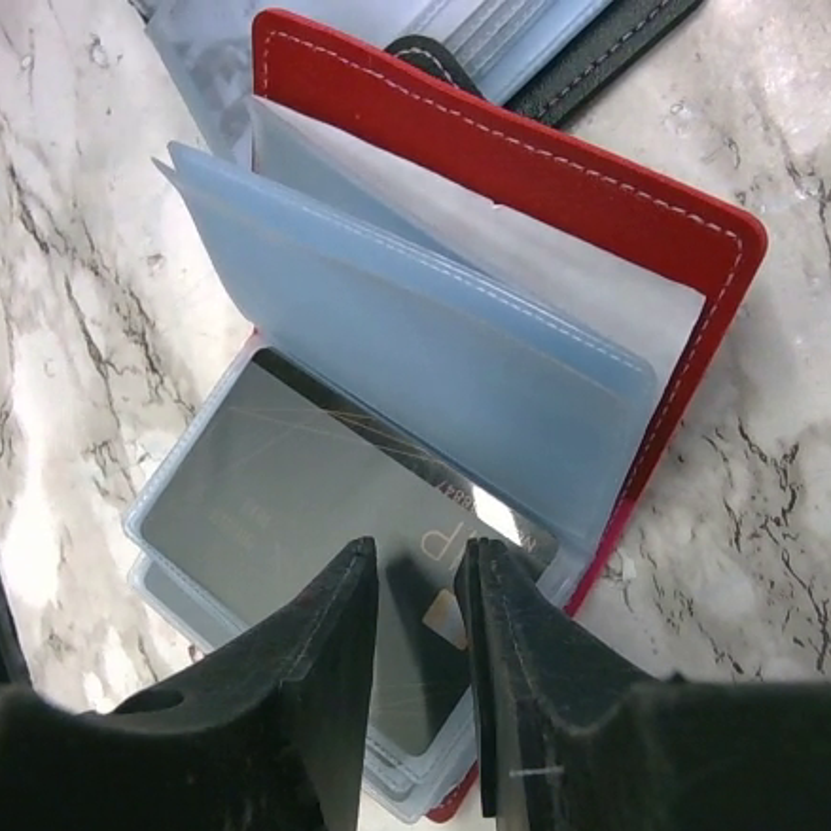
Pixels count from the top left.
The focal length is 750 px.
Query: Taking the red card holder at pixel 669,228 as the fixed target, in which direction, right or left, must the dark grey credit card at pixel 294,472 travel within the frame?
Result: right
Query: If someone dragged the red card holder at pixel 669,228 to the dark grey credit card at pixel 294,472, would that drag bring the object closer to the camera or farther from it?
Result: farther
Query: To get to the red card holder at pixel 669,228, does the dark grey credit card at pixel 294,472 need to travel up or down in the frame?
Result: up
